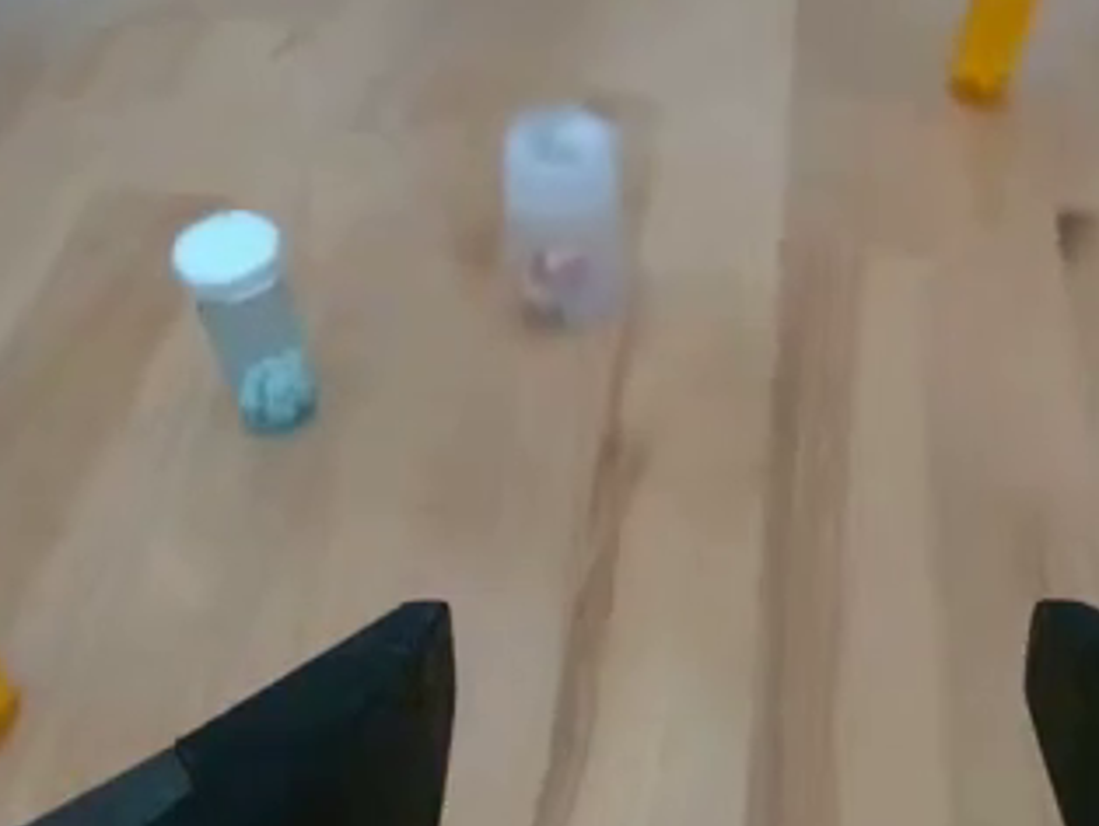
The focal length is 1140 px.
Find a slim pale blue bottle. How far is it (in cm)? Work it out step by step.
Pixel: (229, 260)
Opposite edges: (208, 334), (297, 312)
Size in the image = sqrt((297 - 208)^2 + (334 - 312)^2) = 92 px
Physical size: about 2.3 cm
Depth = focal length * physical size / size in the image = 1140 * 2.3 / 92 = 28.5 cm
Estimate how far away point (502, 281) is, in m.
0.36
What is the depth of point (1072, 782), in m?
0.10
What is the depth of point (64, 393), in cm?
33.3
